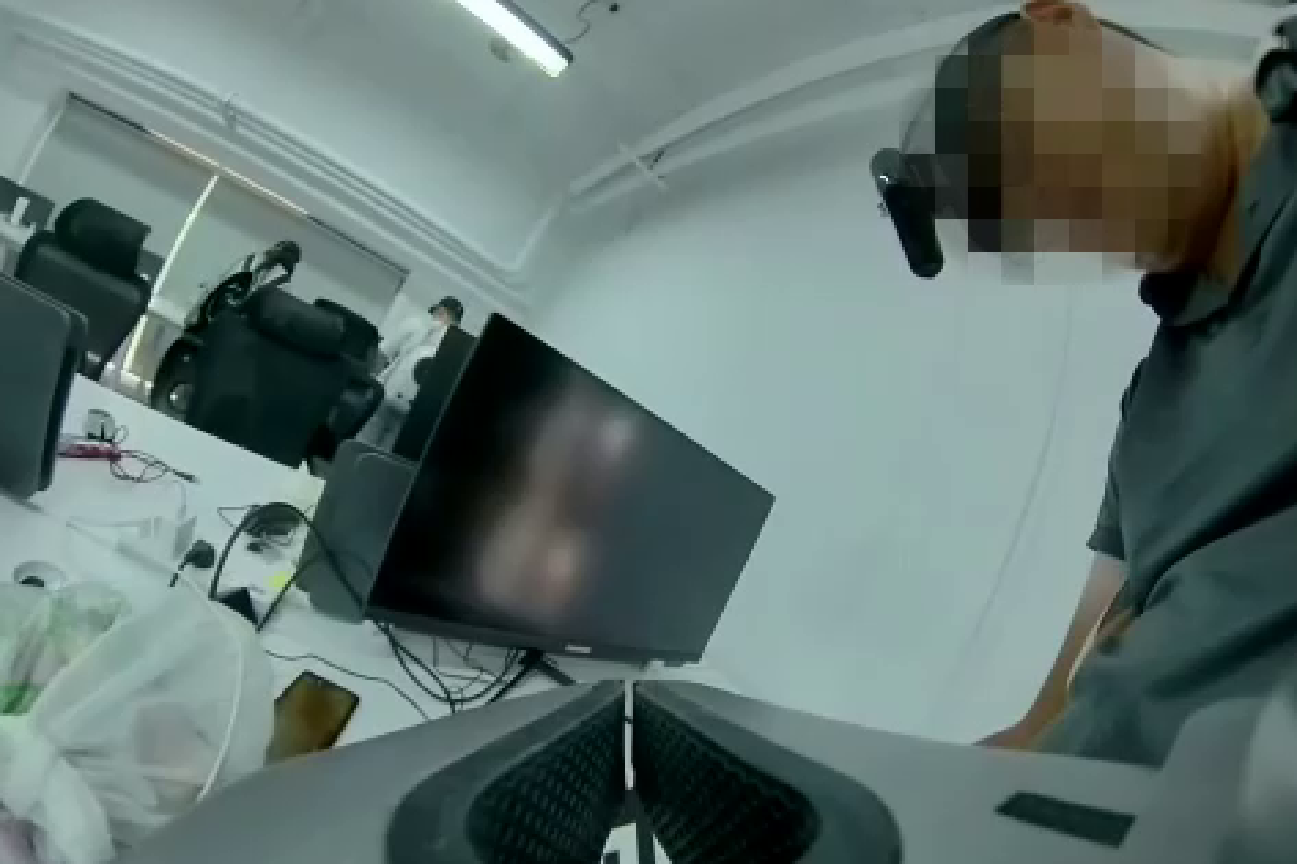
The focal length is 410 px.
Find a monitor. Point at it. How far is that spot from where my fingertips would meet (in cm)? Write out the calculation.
Where the fingertips would meet: at (647, 671), depth ≈ 11.0 cm
Monitor: at (563, 525), depth ≈ 52.1 cm
Ahead = object depth - fingertip depth = 52.1 - 11.0 = 41.1 cm
Right of the fingertips ≈ -7.8 cm
Down from the fingertips ≈ 0.3 cm
Distance = √(ahead² + right² + down²) = √(41.1² + (-7.8)² + 0.3²) = 41.8 cm
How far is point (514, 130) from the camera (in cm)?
245.6
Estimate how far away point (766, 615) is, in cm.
107.5
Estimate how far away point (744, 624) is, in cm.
111.0
